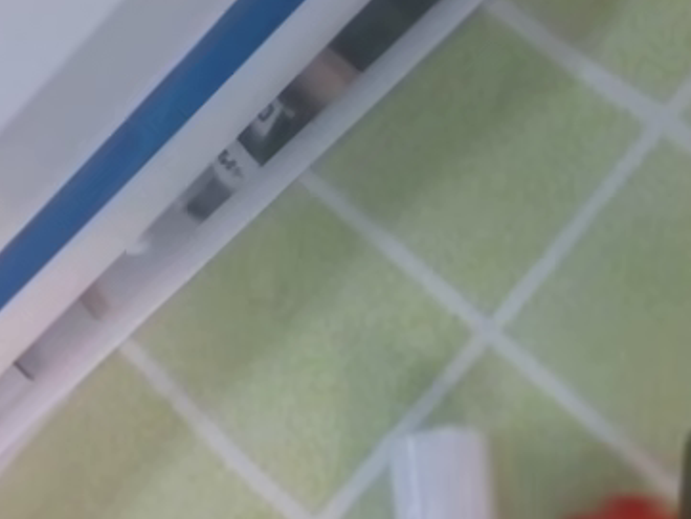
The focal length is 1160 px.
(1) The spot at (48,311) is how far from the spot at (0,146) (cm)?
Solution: 3.0
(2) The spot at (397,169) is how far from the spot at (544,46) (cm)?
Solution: 2.9
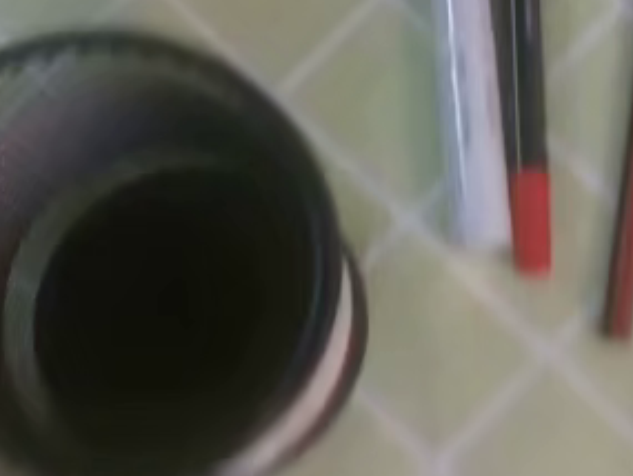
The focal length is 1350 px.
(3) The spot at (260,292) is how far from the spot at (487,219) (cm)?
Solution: 5.7
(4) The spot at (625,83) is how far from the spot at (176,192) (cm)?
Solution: 11.3
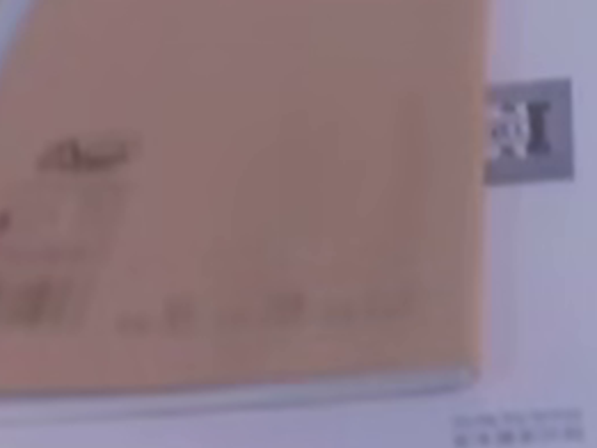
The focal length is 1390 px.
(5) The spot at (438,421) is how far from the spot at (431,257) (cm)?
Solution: 4.4
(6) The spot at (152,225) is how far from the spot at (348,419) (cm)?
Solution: 8.0
